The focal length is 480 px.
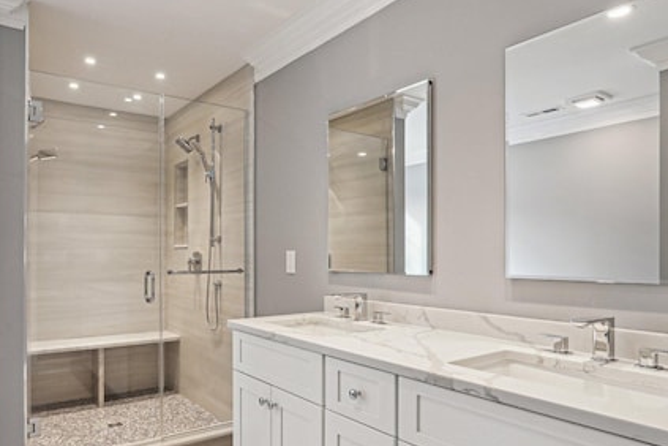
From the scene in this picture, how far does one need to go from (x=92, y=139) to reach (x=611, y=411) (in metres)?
3.07

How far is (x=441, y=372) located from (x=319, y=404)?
20.5 inches

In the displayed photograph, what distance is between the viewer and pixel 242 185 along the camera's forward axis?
3.25 m

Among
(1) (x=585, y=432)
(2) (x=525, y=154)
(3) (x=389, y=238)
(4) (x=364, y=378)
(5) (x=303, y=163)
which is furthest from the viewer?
(5) (x=303, y=163)

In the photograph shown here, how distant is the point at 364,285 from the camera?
239cm

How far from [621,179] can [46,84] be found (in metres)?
2.72

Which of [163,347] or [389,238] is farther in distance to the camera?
[163,347]

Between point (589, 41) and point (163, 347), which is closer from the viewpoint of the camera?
point (589, 41)

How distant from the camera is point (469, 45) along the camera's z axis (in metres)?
2.00

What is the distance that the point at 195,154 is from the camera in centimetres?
332

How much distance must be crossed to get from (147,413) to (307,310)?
1.36 metres

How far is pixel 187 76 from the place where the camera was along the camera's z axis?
11.2 feet

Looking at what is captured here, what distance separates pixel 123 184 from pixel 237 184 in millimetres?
799

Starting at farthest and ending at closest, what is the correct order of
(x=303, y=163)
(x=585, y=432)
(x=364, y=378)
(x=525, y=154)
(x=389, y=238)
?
(x=303, y=163)
(x=389, y=238)
(x=525, y=154)
(x=364, y=378)
(x=585, y=432)

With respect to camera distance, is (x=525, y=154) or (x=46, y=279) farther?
(x=46, y=279)

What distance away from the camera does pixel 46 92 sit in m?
2.58

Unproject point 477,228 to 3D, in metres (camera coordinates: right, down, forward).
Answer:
(0.53, 0.03, 1.92)

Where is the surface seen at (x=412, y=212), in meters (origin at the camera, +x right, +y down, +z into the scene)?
(0.33, -0.04, 2.16)

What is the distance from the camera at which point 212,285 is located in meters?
3.27

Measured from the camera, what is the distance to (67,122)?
280cm

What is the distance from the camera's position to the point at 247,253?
3.19 meters

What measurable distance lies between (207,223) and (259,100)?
91 cm

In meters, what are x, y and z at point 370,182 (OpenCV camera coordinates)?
(0.16, -0.19, 2.38)
